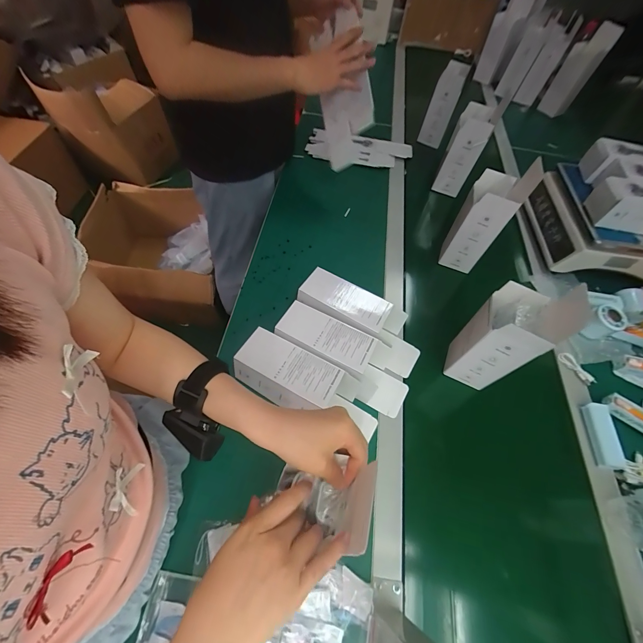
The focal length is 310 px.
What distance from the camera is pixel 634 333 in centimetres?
62.6

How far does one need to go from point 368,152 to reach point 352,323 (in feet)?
2.128

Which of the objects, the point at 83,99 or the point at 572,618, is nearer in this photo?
the point at 572,618

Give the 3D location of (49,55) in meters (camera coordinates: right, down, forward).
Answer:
(-1.407, -1.377, 1.621)

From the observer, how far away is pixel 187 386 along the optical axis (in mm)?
319

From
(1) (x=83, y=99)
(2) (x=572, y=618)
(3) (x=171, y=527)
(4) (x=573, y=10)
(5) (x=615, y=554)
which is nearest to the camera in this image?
(3) (x=171, y=527)

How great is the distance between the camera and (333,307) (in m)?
0.562

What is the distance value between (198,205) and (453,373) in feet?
4.489

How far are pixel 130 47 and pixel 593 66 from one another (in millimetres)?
2210

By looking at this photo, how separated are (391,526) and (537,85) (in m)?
1.681

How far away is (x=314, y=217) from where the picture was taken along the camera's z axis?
850mm

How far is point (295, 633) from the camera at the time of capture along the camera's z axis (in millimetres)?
360

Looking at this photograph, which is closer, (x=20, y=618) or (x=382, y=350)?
(x=20, y=618)

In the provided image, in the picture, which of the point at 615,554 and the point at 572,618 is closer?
the point at 615,554

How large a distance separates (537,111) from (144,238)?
182.5 cm

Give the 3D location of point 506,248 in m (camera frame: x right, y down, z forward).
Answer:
(0.461, -0.183, 0.781)

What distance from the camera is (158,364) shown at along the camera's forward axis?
12.97 inches

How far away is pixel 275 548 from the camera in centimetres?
25.1

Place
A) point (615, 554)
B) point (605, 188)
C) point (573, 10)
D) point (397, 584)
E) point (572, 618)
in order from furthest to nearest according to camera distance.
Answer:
point (573, 10) > point (605, 188) > point (572, 618) > point (615, 554) > point (397, 584)

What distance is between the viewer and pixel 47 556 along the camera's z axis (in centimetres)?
17.3

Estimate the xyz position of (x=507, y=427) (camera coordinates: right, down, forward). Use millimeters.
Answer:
(526, 299, 885)

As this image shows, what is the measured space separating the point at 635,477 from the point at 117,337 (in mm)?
767

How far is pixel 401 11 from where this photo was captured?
1.273 m
